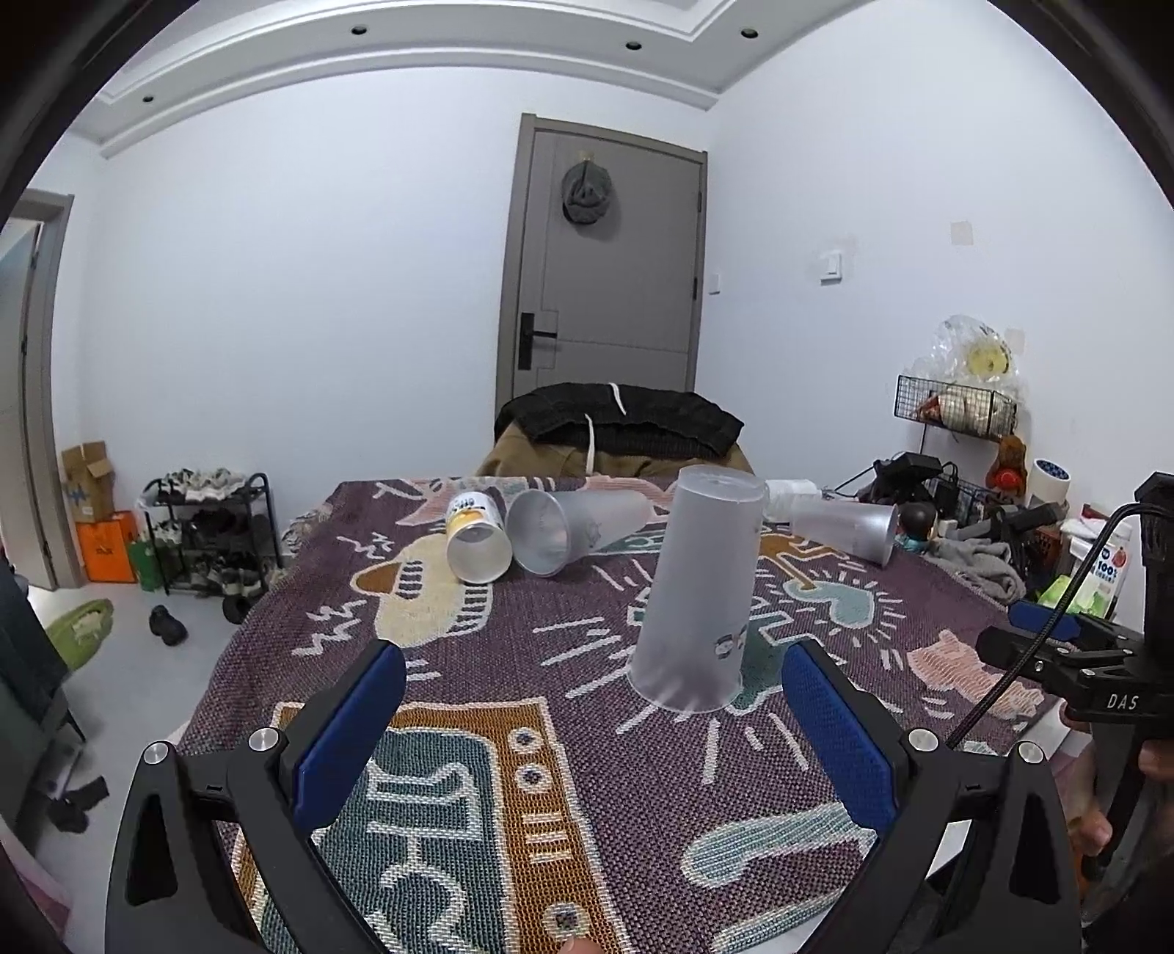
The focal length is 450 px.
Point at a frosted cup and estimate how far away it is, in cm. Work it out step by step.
Pixel: (687, 664)
Edge pixels: (654, 578), (751, 602)
Size in pixels = √((751 - 654)² + (602 - 578)²) = 100 px
True size ≈ 6.4 cm
Distance = focal length · true size / size in pixels = 450 · 6.4 / 100 = 28.8 cm
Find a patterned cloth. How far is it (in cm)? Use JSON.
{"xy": [527, 806], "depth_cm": 19.9}
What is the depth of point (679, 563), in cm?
26.6
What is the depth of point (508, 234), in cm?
155.9
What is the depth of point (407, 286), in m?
1.54
